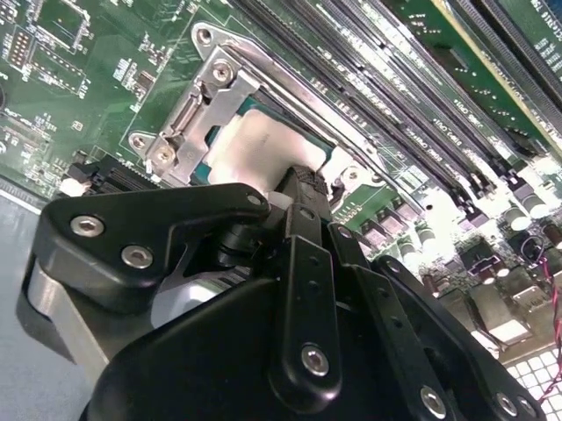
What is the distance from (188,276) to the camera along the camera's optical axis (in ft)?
0.327

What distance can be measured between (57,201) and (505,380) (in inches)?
4.39

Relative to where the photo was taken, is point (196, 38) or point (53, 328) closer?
point (53, 328)

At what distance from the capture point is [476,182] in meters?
0.153

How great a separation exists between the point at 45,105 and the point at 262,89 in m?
0.096

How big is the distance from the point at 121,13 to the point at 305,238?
0.350 ft

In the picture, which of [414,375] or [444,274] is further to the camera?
[444,274]

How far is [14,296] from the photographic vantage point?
146 mm

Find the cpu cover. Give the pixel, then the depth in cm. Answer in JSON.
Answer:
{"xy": [204, 104], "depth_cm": 14.0}

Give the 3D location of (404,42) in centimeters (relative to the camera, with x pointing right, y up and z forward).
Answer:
(4.5, 6.0, 12.5)

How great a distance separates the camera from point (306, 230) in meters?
0.112

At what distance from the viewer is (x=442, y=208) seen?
6.71 inches

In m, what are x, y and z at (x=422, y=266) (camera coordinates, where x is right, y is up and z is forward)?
(0.080, -0.032, 0.193)

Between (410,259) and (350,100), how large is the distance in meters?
0.089

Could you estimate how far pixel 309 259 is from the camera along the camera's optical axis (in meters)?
0.091

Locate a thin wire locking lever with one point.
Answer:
[291,92]

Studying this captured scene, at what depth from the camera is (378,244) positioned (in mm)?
178

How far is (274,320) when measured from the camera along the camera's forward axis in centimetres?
7.3

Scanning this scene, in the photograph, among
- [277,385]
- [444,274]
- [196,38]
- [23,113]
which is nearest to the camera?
[277,385]
